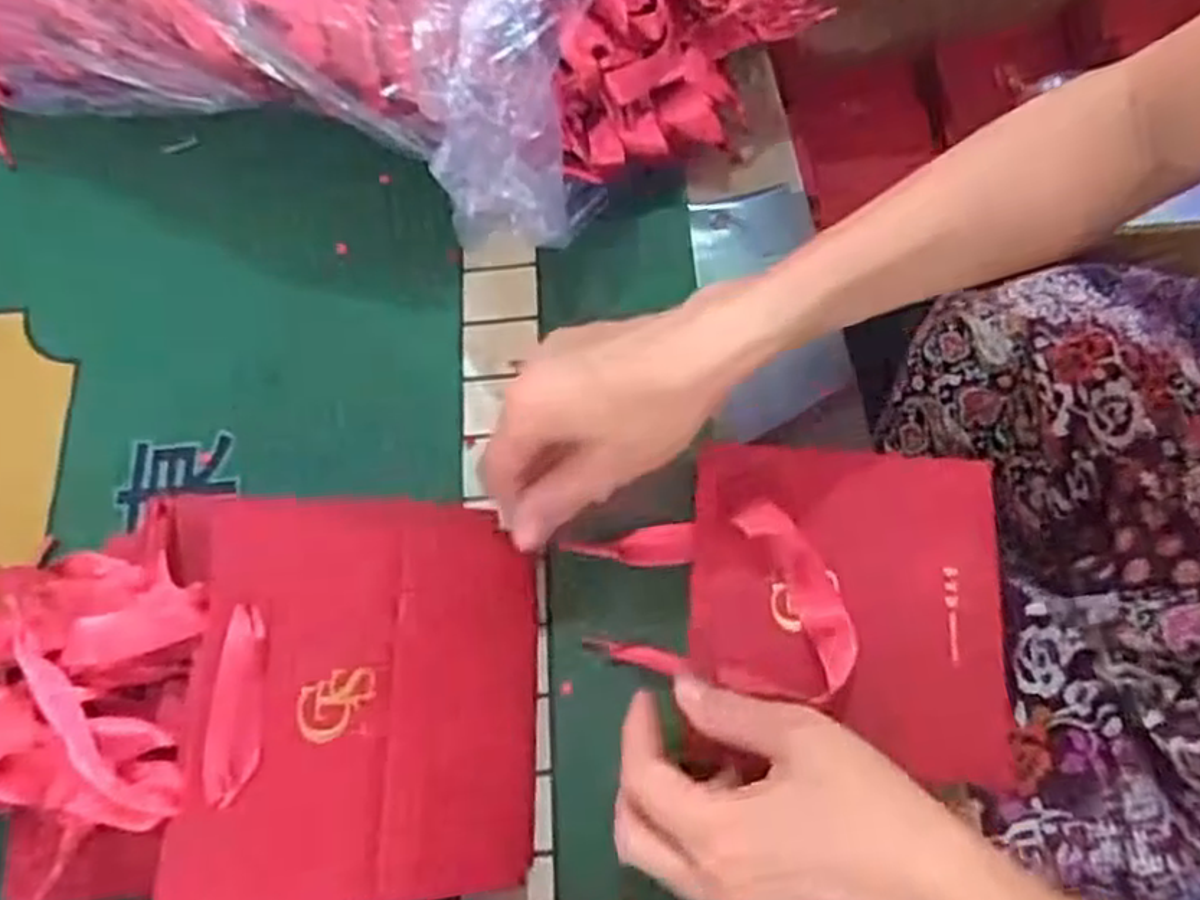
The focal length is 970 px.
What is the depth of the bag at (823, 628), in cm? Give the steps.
Endpoints: (574, 551), (1000, 551)
Physical size ≈ 19.5 cm
Size in pixels = 1000 − 574 = 426 px
Distance = focal length × physical size / size in pixels = 970 × 19.5 / 426 = 44.4 cm
